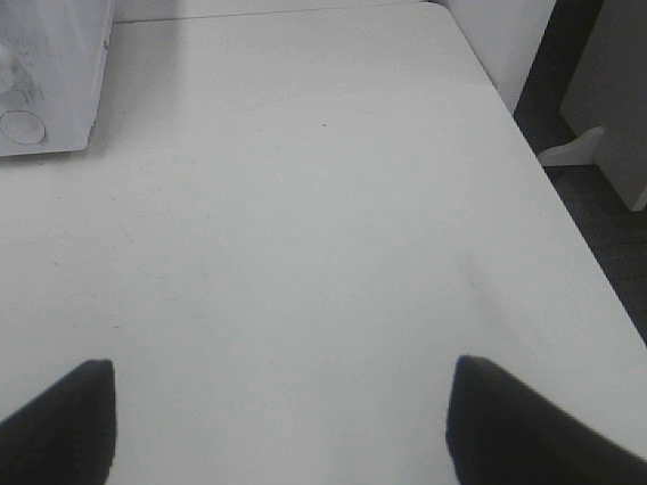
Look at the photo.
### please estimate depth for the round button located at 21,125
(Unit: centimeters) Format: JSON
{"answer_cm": 48}

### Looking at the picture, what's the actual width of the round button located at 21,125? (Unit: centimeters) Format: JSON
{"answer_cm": 3}

